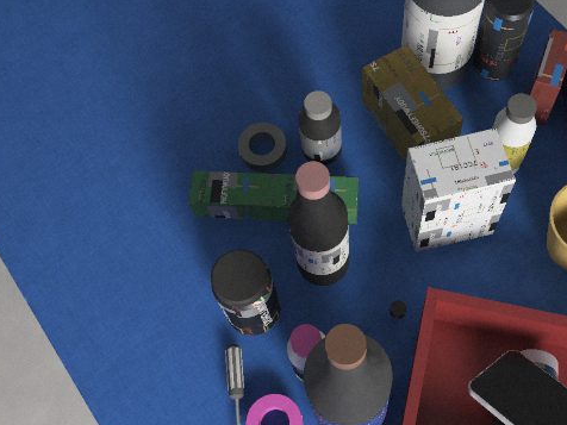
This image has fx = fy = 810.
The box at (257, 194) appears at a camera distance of 36.1 inches.
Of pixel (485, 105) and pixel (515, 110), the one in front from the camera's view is pixel (515, 110).
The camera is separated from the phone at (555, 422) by 29.8 inches.
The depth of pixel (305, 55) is 40.7 inches.
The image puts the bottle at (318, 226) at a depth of 30.3 inches.
